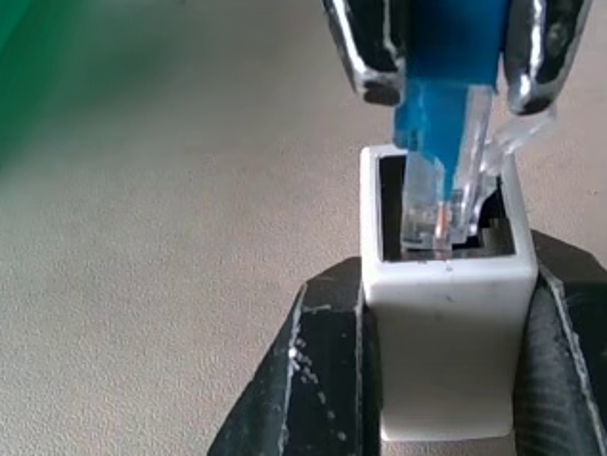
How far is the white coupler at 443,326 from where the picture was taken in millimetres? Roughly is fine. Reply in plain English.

81mm from the camera.

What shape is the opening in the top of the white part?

Roughly rectangular

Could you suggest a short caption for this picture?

A clear plug on a blue cable meets its socket.

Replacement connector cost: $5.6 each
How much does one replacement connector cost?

One replacement connector costs $5.6.

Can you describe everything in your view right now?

A blue cable with a clear plastic plug is held between two dark, shiny gripping tips, with the plug at the open end of a white rectangular block. Two scuffed black jaws hold the white block from either side. Behind them is a plain, finely textured greyish-beige surface, with a patch of green in the upper left corner.

